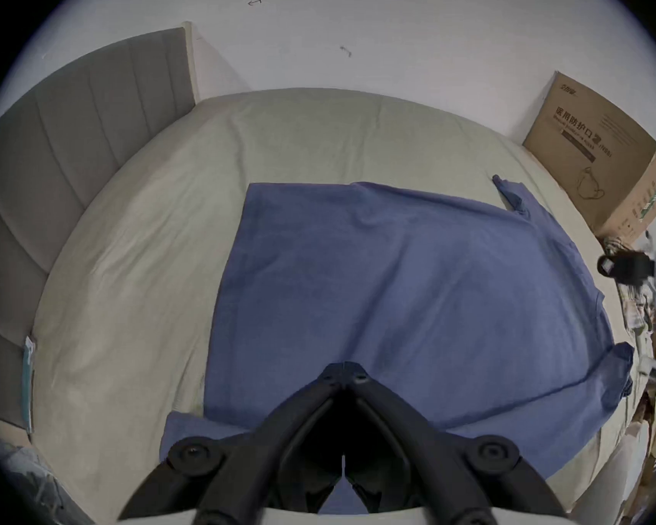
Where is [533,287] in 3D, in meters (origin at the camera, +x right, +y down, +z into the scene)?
(0.280, 0.030, 0.208)

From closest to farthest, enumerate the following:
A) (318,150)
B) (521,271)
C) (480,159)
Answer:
(521,271) → (318,150) → (480,159)

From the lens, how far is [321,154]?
1.070 ft

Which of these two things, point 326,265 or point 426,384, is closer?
point 426,384

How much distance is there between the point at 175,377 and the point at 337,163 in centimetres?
33.5

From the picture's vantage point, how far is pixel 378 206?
10.26 inches

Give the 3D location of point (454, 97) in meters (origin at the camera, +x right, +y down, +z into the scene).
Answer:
(0.494, -0.681, 0.616)

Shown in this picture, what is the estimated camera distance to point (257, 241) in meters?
0.219

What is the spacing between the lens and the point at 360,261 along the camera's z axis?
0.213m

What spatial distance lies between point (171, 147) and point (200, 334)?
0.450 metres

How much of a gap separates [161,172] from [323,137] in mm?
308

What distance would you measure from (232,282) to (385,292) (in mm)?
143

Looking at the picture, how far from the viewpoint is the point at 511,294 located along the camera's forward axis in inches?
7.87

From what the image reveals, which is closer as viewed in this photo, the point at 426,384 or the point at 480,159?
the point at 426,384

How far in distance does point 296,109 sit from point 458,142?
42.7 centimetres

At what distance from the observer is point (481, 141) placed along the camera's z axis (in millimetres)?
505

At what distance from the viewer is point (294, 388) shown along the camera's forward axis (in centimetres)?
14.5

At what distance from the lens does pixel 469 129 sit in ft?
1.844

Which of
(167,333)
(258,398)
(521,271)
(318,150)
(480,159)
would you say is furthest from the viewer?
(480,159)

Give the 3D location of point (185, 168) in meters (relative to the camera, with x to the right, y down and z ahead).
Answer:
(-0.249, -0.166, 0.308)

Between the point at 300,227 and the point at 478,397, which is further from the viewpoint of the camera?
the point at 300,227

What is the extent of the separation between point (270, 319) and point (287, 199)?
0.488ft

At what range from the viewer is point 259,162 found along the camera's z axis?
307mm
